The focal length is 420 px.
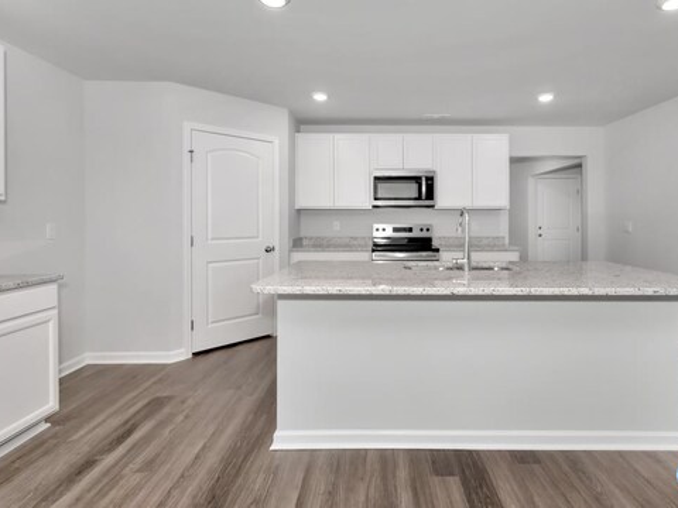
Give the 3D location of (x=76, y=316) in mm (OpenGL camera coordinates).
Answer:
(-2084, -503, -3576)

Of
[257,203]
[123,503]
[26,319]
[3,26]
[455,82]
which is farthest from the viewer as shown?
[257,203]

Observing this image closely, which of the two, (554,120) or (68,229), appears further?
(554,120)

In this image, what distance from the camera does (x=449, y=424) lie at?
7.11 feet

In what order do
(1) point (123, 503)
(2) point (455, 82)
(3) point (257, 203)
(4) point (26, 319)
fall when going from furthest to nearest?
(3) point (257, 203) → (2) point (455, 82) → (4) point (26, 319) → (1) point (123, 503)

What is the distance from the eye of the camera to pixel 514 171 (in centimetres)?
692

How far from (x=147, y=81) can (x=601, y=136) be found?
15.8 feet

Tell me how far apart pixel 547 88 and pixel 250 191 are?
9.25ft

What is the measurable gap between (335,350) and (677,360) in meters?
1.75

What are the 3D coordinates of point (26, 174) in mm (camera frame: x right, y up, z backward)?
(-2156, 554, -3125)

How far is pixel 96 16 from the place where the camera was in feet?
8.36

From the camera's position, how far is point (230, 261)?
4.03m

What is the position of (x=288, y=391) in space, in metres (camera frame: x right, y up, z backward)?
(-0.25, -0.72, -2.24)

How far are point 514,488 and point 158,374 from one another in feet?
8.78

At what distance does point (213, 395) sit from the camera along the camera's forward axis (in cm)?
292

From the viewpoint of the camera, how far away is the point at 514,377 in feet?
6.99

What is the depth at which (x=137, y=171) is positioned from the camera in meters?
3.64

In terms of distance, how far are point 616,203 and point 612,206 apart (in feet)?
0.27

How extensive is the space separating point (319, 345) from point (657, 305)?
1.73m

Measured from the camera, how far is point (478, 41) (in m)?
2.67

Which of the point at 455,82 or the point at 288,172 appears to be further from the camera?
the point at 288,172

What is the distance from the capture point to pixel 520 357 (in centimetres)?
213

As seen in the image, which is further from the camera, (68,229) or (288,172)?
(288,172)
